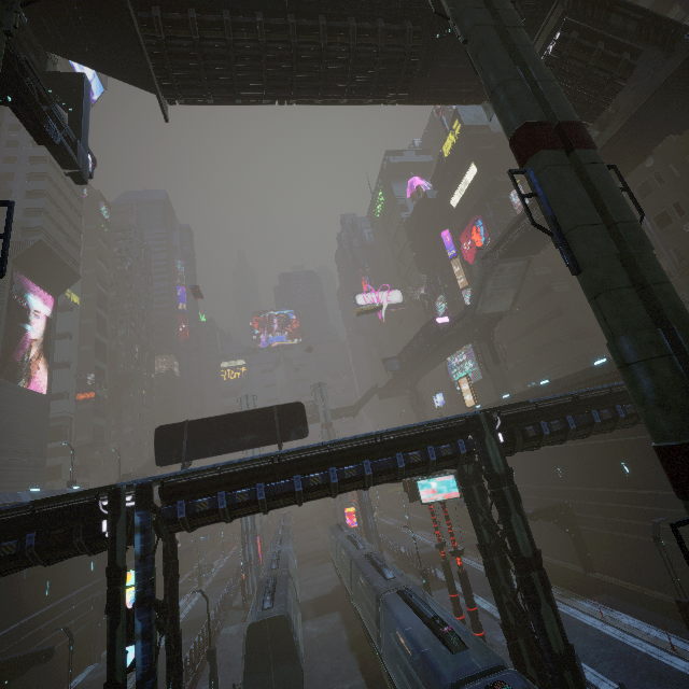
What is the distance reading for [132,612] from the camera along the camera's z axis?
38.6ft

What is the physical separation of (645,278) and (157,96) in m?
20.3

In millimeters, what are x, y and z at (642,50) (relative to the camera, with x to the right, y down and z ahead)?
(14406, -14249, 16672)

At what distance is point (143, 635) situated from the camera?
1056 cm

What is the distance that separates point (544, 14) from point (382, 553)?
4640 cm

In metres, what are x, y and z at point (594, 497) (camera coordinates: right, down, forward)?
(17.95, 11.00, 24.70)

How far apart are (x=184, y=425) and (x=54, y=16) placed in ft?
62.7

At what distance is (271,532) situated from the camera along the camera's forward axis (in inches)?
3027

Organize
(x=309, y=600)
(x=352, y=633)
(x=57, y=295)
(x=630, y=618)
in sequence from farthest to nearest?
1. (x=57, y=295)
2. (x=309, y=600)
3. (x=352, y=633)
4. (x=630, y=618)

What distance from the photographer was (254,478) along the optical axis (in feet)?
40.9

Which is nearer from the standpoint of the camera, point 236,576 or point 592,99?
point 592,99

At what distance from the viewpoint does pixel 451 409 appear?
75.4 m

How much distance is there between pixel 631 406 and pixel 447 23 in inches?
728

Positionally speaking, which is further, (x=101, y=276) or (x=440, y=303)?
(x=101, y=276)

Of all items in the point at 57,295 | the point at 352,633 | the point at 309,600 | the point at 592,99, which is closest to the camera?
the point at 592,99

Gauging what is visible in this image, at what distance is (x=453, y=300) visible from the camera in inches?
2453

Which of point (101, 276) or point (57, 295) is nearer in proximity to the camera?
point (57, 295)

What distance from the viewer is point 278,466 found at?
12578 millimetres

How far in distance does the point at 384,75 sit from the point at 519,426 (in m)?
17.5

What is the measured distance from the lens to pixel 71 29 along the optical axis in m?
15.1

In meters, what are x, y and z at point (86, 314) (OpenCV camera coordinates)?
(-53.89, -6.19, 72.00)

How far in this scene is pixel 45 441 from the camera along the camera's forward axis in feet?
143

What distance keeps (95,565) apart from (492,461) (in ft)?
121
